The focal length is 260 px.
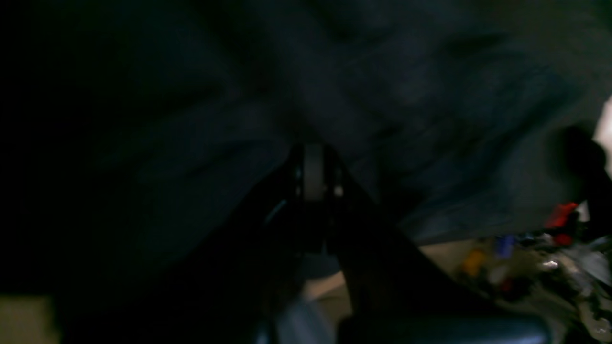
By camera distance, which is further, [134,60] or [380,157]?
[380,157]

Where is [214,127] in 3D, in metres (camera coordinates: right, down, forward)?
(-0.050, -0.024, 0.134)

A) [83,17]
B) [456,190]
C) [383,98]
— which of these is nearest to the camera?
[83,17]

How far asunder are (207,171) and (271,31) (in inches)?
3.15

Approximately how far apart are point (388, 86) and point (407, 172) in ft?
0.267

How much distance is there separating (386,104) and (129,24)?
0.508 ft

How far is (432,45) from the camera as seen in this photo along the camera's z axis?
19.1 centimetres

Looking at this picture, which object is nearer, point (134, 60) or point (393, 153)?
point (134, 60)

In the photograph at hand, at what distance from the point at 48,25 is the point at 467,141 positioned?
30.3 cm

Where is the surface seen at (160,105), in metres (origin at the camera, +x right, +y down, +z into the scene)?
(-0.070, -0.032, 0.120)

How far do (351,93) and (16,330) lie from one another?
0.228 meters

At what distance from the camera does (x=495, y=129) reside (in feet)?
0.898

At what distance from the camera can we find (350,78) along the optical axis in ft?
0.543

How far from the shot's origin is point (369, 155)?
0.658 ft

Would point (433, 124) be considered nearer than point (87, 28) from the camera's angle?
No

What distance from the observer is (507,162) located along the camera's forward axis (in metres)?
0.300

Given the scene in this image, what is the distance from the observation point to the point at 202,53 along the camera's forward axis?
12.0 centimetres

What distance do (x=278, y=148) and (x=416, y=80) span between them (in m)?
0.120

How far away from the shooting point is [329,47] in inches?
5.93

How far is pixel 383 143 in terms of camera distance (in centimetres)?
20.4

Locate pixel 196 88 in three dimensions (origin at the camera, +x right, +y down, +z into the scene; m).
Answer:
(-0.055, -0.042, 0.124)

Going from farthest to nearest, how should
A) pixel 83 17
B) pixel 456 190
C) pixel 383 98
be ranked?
pixel 456 190, pixel 383 98, pixel 83 17

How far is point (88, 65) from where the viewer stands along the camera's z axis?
0.104m
